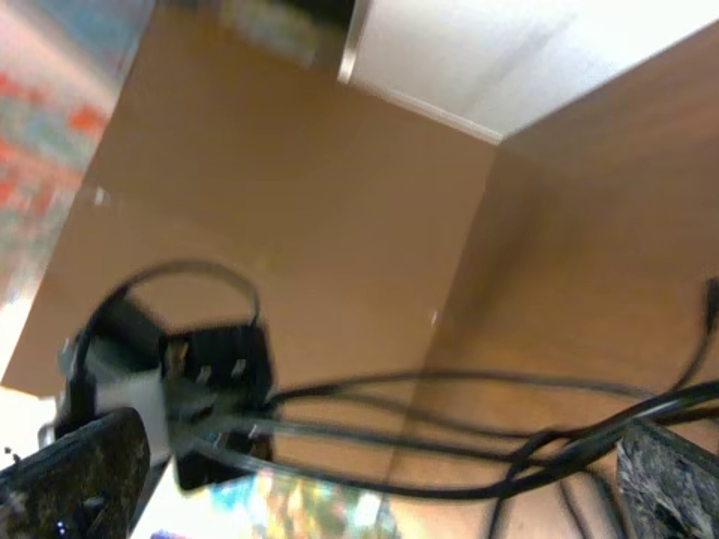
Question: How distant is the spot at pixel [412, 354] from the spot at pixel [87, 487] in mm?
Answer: About 981 millimetres

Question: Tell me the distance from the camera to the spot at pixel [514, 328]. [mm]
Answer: About 713 millimetres

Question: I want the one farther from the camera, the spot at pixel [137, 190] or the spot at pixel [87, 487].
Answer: The spot at pixel [137, 190]

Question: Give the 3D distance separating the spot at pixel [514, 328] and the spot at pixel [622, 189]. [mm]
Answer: About 250 millimetres

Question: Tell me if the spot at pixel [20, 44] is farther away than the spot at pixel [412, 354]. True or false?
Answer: True

